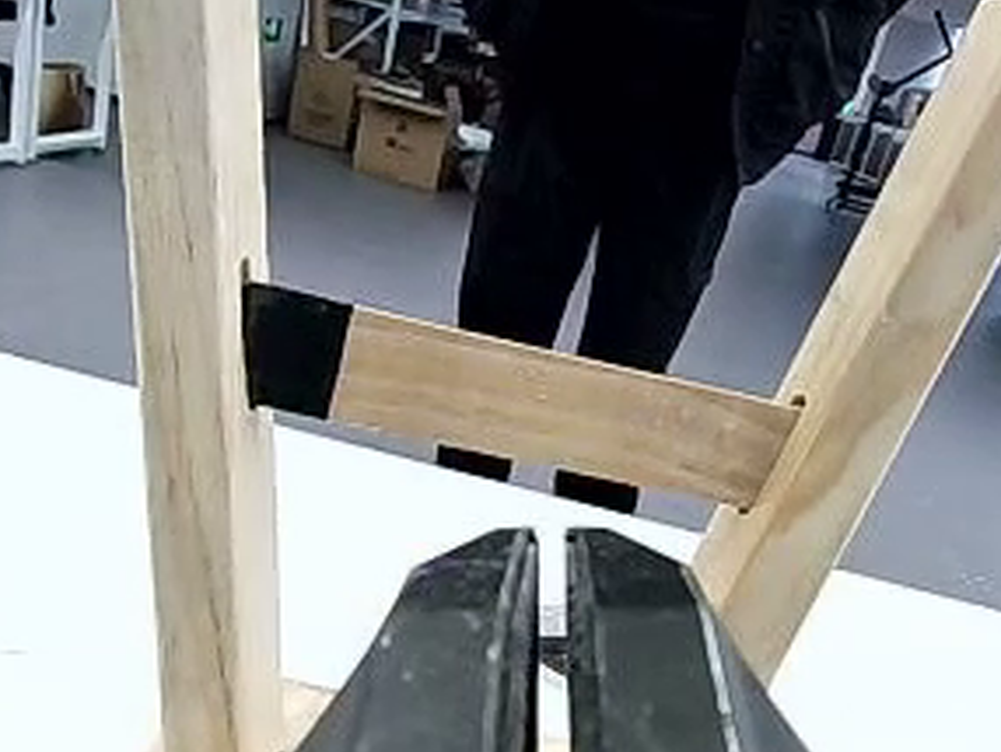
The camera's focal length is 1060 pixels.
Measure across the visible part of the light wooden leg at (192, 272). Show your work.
Actual span: about 2.5 cm
Opposite edges: (136, 275), (265, 270)
Span in pixels = sqrt((265 - 136)^2 + (275 - 270)^2) = 129 px
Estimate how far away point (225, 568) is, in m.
0.202
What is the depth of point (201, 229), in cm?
18.4
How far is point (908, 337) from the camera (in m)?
0.208
